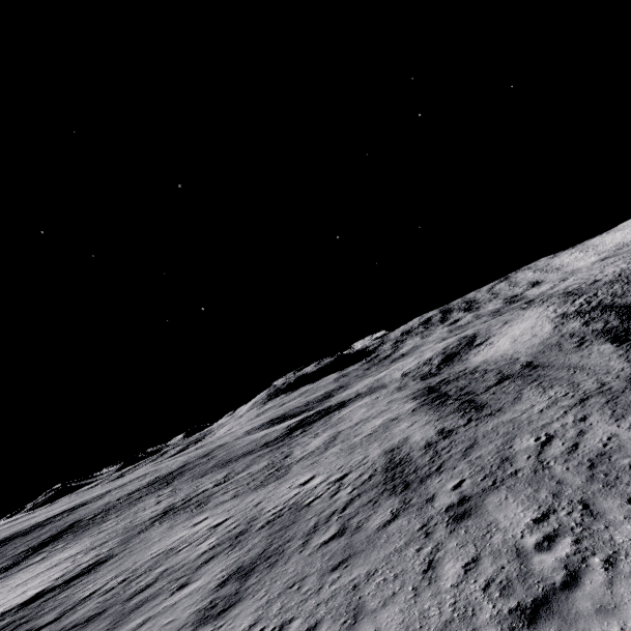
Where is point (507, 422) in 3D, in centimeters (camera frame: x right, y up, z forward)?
(934, -526, 1599)

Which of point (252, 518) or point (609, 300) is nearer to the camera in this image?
point (252, 518)

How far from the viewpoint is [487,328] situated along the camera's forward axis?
5368cm

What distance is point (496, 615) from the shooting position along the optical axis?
6175 mm

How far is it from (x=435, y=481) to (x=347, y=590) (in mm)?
5760

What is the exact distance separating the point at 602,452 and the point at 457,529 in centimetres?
523

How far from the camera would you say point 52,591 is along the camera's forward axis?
20574 millimetres

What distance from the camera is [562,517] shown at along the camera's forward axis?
318 inches

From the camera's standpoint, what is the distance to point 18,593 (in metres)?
23.3

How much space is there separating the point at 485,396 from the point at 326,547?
15.4 metres

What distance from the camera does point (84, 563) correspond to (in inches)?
931

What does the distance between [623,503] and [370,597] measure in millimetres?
6433

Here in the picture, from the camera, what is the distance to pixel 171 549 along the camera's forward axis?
18.7 meters

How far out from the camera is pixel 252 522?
57.1 ft

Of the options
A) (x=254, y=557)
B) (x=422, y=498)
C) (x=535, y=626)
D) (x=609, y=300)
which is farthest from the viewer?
(x=609, y=300)

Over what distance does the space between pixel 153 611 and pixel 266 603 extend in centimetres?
582

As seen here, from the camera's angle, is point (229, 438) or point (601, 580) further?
point (229, 438)

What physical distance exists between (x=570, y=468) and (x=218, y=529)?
1744 cm

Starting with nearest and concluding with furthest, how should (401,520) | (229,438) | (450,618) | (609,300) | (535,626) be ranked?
(535,626) < (450,618) < (401,520) < (609,300) < (229,438)

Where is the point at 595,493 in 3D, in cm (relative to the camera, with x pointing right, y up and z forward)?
(721, -462, 842)

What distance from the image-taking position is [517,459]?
39.1 ft

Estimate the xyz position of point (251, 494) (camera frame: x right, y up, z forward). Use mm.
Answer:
(-4381, -12355, 22725)

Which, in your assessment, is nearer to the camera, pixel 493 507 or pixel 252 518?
pixel 493 507
